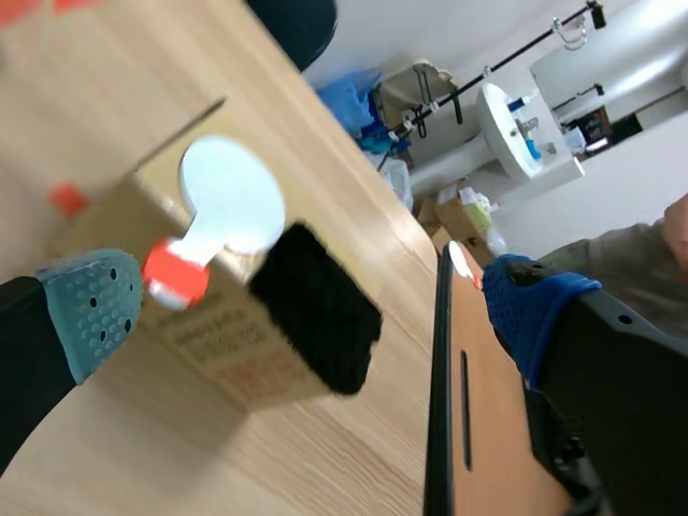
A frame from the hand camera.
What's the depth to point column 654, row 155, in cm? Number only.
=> 200.7
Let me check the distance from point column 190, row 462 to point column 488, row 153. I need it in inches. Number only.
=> 89.5
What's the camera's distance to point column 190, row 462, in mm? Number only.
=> 270
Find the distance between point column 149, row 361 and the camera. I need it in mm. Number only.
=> 274
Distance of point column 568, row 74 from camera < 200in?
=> Yep
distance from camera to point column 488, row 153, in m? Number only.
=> 2.263
